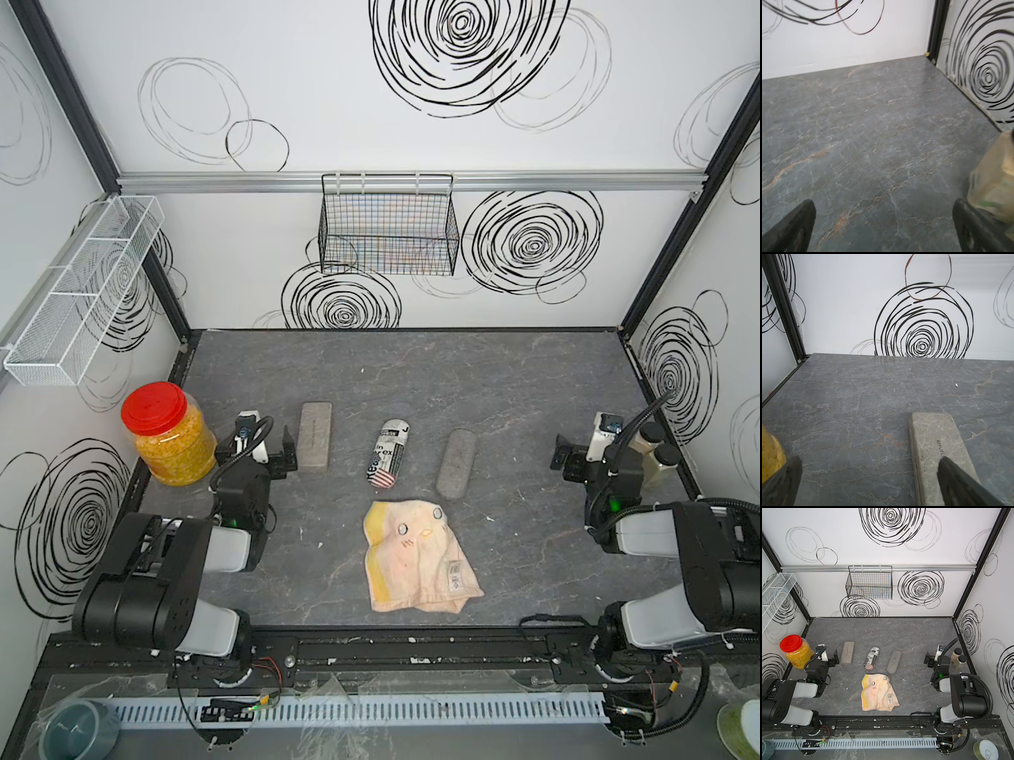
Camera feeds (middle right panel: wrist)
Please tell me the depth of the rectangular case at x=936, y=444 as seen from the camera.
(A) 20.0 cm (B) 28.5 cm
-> A
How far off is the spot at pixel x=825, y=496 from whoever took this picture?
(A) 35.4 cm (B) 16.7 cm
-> B
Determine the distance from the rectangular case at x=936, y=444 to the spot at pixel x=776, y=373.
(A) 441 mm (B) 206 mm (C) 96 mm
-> A
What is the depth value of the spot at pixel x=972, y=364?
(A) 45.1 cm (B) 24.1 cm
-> A
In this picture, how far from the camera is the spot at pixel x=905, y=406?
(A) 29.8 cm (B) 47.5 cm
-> A
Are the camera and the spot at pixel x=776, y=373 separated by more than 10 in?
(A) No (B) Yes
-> B
